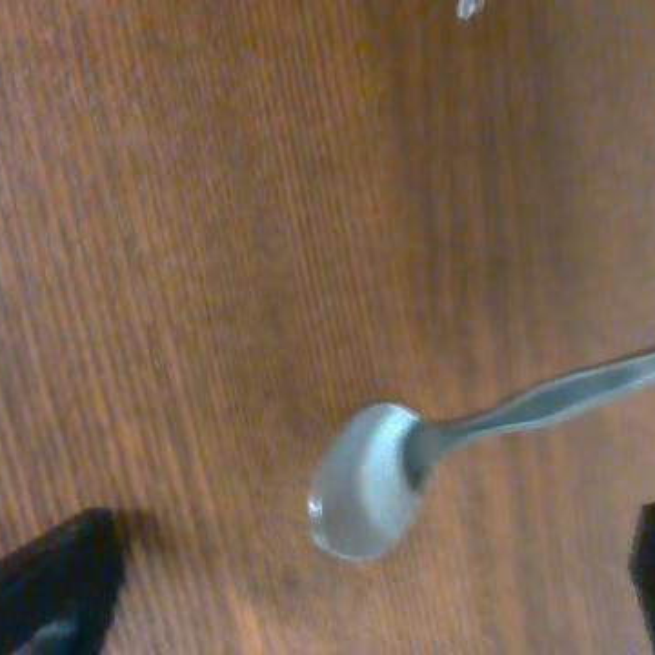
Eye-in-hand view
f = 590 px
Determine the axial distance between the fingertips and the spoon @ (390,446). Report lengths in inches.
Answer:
1.3
